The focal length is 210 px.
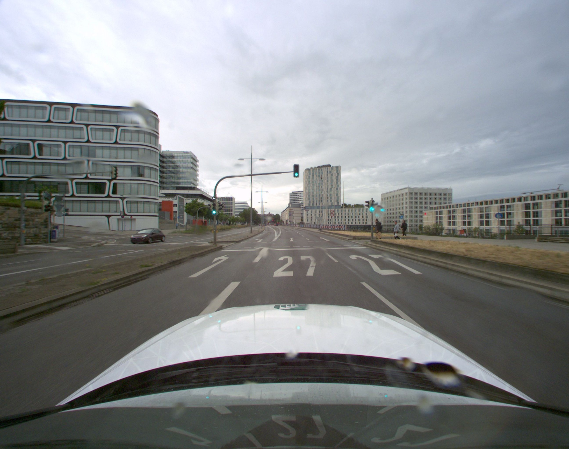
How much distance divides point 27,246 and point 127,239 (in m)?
9.32

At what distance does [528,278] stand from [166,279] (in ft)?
29.7

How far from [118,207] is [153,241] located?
2917 cm

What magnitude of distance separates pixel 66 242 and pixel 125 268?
1931 cm

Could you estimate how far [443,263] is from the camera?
7177mm

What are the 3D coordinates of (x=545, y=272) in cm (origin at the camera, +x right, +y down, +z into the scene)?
(566, 108, 470)

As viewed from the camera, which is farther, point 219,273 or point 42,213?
point 42,213

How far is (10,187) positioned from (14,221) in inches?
1605

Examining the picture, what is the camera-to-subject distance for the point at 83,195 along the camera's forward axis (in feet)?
136

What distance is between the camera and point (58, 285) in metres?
4.93

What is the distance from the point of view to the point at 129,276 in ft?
20.1

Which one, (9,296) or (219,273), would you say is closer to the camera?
(9,296)

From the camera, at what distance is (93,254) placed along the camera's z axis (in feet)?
43.5

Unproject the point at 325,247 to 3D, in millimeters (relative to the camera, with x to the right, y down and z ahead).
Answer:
(2320, 1542, 13523)

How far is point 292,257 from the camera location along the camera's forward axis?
9737 millimetres

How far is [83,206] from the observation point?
41.5 metres

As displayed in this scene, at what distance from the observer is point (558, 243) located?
46.5ft

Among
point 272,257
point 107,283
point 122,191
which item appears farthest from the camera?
point 122,191

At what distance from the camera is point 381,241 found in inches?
520

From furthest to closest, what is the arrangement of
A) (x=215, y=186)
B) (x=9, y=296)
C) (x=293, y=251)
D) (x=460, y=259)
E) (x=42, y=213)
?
(x=42, y=213) → (x=215, y=186) → (x=293, y=251) → (x=460, y=259) → (x=9, y=296)

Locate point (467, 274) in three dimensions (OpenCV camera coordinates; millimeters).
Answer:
(5104, 1444, 6073)

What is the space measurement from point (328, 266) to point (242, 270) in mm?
2969

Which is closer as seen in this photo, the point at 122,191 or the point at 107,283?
the point at 107,283
